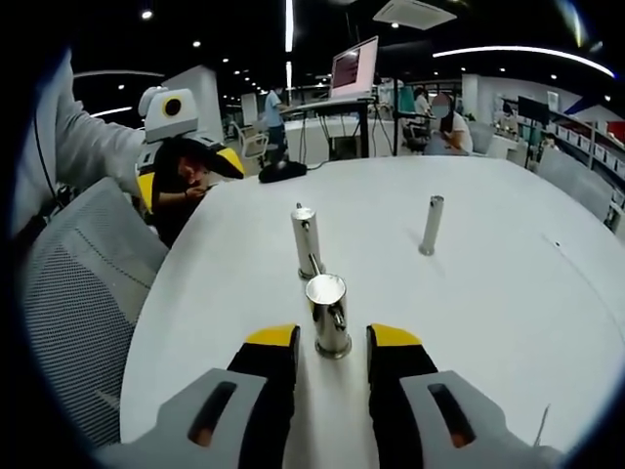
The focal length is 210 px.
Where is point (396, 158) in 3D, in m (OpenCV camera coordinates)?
(0.203, -0.219, 0.527)

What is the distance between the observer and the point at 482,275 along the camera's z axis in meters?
0.164

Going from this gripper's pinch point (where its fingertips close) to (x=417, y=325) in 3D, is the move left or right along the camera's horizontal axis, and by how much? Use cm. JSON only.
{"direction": "right", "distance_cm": 6.6}

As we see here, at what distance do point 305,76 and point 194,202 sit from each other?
5.454 metres

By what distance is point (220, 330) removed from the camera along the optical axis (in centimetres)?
14.3

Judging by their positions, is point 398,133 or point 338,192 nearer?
point 338,192

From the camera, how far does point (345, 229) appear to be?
25.4 cm

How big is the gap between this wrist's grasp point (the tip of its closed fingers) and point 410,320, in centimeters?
6.4

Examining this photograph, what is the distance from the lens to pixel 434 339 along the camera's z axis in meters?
0.123

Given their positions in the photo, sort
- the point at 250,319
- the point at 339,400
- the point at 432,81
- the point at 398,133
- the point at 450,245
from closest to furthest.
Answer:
the point at 339,400 < the point at 250,319 < the point at 450,245 < the point at 398,133 < the point at 432,81

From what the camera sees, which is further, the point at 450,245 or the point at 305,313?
the point at 450,245

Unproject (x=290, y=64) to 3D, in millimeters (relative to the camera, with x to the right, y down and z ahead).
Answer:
(-906, -4576, 4040)

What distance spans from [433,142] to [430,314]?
2.105 metres

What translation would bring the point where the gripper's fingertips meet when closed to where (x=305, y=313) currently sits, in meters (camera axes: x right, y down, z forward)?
(-0.019, -0.001, 0.032)

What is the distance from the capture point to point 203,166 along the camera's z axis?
0.218 m

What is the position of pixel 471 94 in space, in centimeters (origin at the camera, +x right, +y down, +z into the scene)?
(383.6, -373.9, 338.5)

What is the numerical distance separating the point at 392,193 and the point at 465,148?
191.2 cm

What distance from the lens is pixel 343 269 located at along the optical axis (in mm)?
196

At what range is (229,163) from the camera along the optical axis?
0.639 feet

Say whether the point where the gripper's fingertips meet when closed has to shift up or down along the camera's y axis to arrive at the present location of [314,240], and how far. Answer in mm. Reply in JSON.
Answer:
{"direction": "up", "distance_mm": 59}

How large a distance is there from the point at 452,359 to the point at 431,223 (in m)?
0.126

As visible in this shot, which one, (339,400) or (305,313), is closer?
(339,400)

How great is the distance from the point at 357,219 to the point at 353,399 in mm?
214

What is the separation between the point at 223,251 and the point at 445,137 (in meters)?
2.132

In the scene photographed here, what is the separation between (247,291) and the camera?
0.589 feet

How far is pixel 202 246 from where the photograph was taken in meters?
0.248

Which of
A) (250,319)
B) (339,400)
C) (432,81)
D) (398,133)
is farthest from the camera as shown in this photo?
(432,81)
